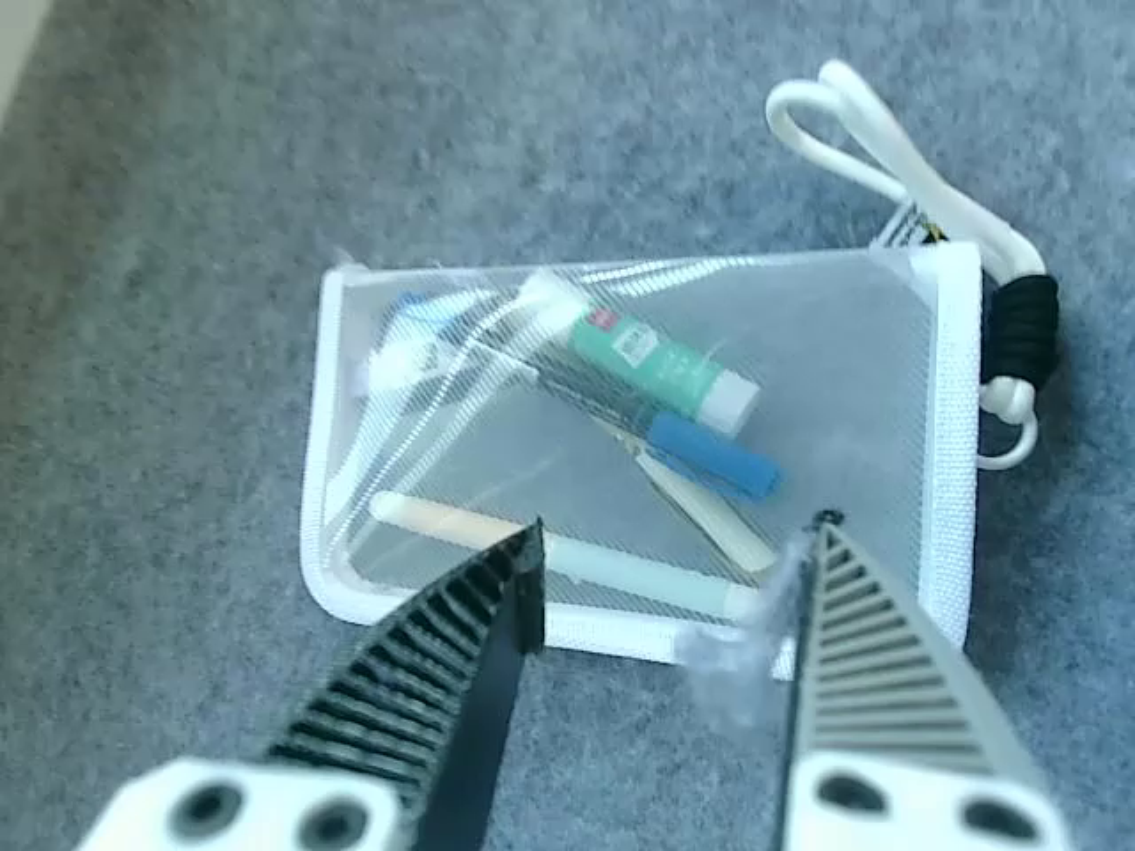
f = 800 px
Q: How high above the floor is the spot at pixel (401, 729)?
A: 17.4 cm
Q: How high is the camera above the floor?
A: 25.6 cm
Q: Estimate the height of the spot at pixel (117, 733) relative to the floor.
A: 0.0 cm
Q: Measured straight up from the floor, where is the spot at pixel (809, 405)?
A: 0.0 cm
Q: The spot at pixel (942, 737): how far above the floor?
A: 16.2 cm
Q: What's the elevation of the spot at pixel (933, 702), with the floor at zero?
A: 15.8 cm
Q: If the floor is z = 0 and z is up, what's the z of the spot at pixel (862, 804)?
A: 17.1 cm
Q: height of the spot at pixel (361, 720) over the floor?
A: 17.4 cm
